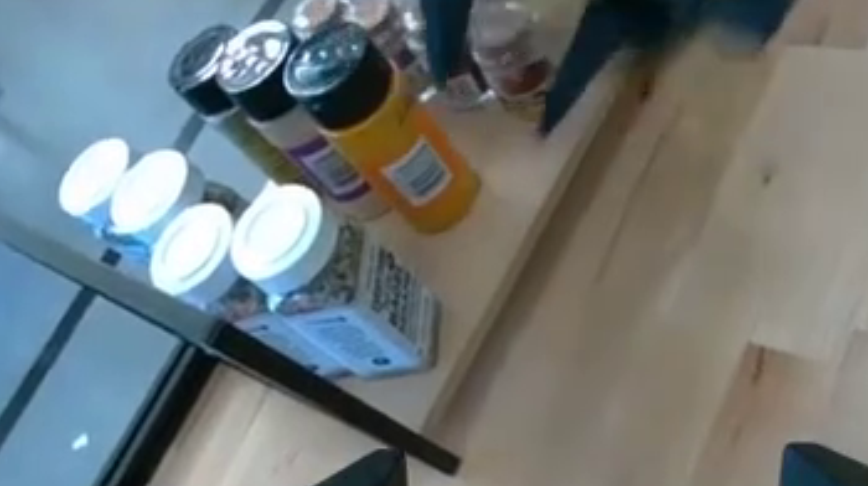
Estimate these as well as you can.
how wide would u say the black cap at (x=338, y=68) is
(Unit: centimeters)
4.0
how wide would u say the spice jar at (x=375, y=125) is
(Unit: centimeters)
4.2
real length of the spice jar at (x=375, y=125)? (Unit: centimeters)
11.5
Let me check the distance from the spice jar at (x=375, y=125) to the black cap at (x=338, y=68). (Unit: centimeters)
2.9
